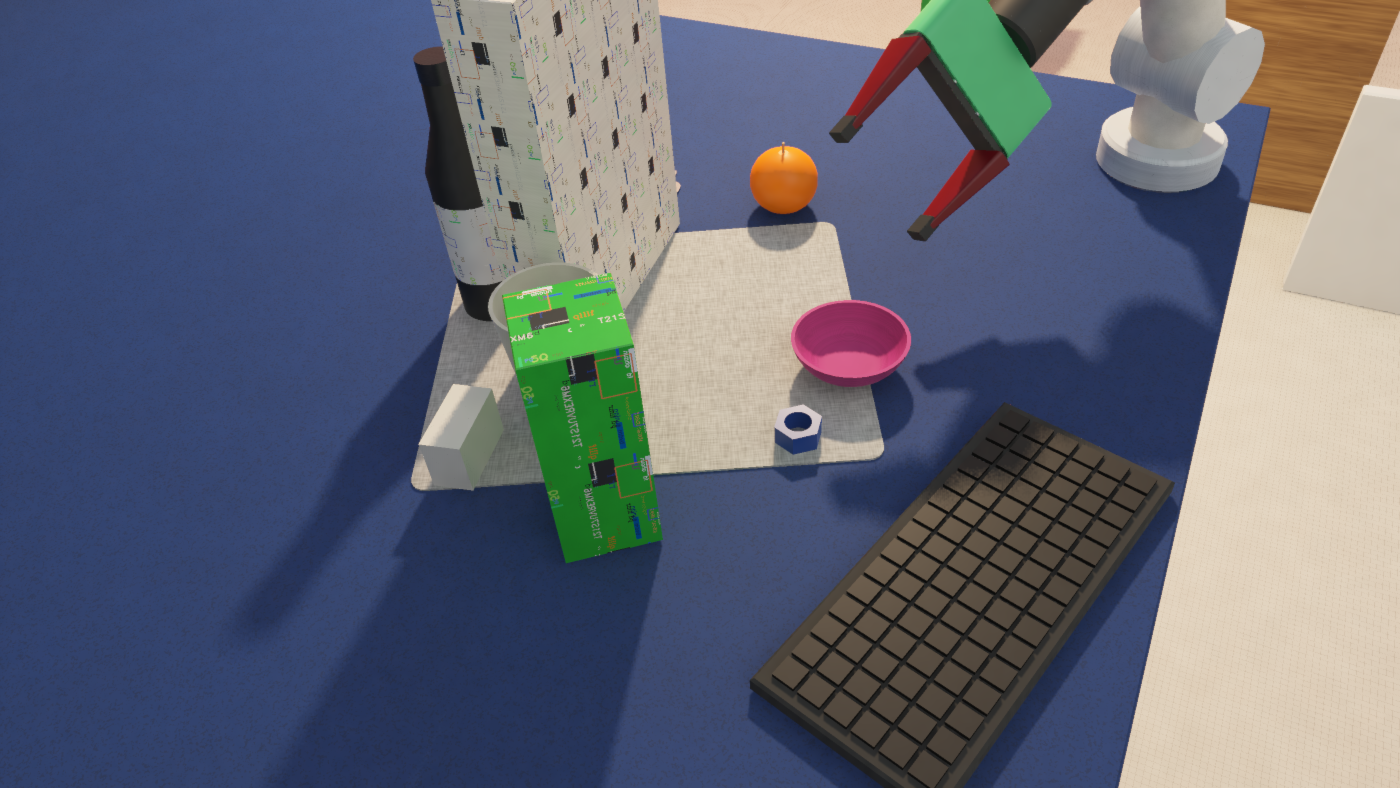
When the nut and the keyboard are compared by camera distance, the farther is the nut.
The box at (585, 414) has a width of 6.8 cm.
